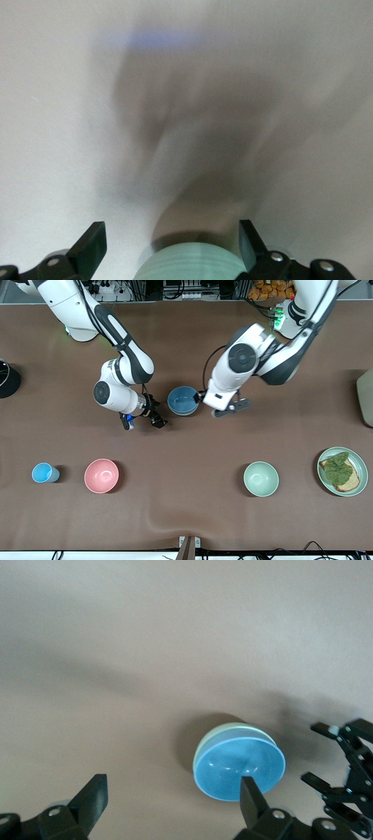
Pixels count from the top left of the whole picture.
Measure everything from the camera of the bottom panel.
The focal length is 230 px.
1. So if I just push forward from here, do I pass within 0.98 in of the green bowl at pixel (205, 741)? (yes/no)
no
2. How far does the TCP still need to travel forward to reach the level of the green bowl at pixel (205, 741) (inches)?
To be level with the green bowl at pixel (205, 741), the gripper must still advance 6.5 in.
